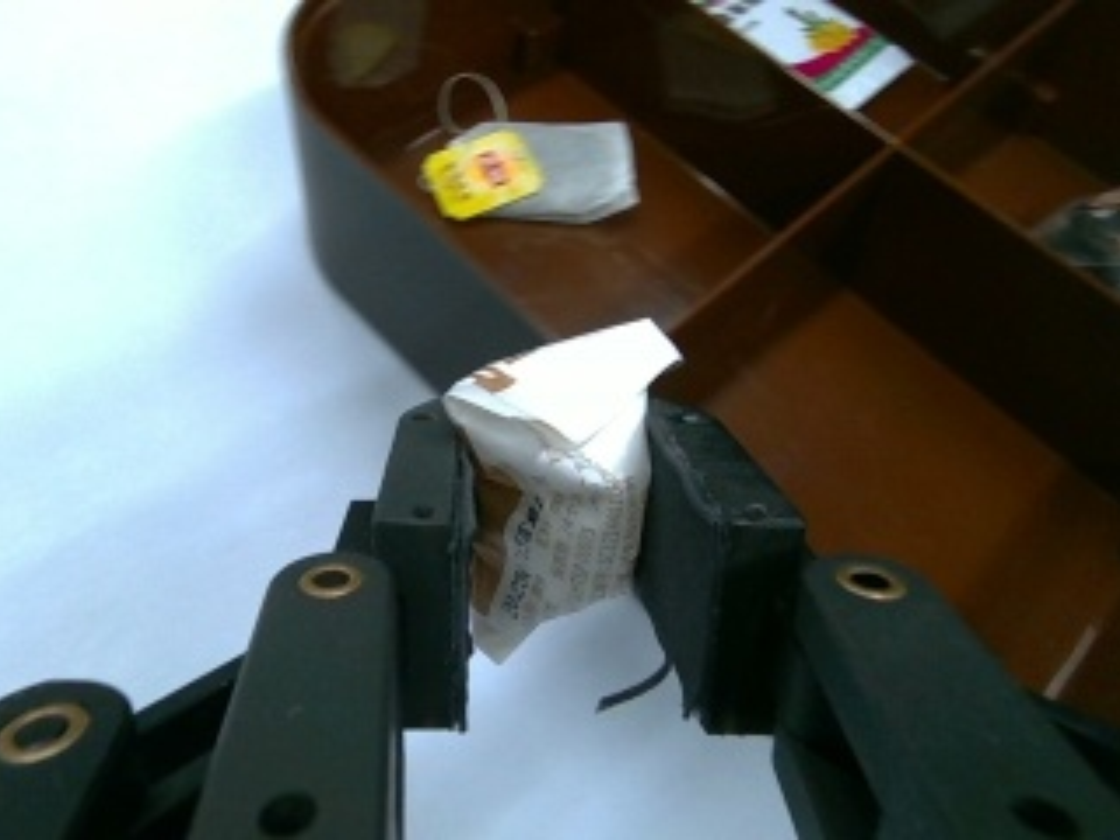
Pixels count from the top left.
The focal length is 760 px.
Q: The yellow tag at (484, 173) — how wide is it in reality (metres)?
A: 0.032 metres
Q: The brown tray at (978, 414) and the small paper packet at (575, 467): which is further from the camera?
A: the brown tray
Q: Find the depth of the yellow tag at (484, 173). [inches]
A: 9.3 inches
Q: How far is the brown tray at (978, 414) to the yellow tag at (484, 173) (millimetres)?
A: 164 millimetres
